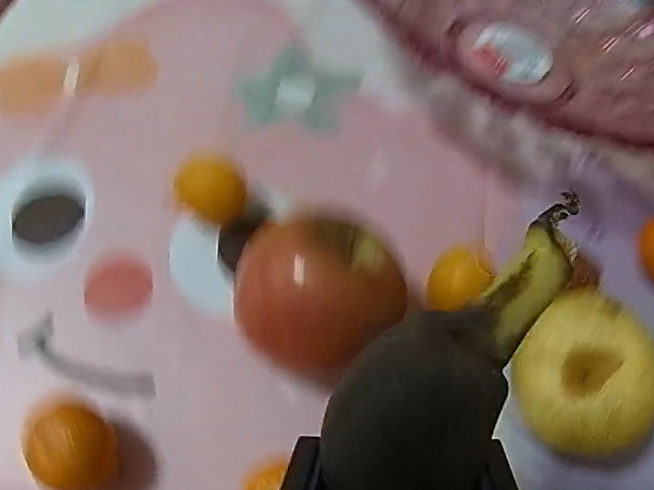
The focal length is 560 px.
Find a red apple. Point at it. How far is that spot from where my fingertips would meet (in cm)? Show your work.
Where the fingertips would meet: pixel (389, 462), depth ~ 13.1 cm
Red apple: pixel (320, 284), depth ~ 19.4 cm
Forward = object depth - fingertip depth = 19.4 - 13.1 = 6.3 cm
Right of the fingertips ~ -2.4 cm
Down from the fingertips ~ -4.6 cm
Straight-line distance = sqrt(forward**2 + right**2 + down**2) = sqrt(6.3**2 + (-2.4)**2 + (-4.6)**2) = 8.2 cm
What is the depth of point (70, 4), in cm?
29.0
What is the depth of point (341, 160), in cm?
28.4
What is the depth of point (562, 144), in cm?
32.9
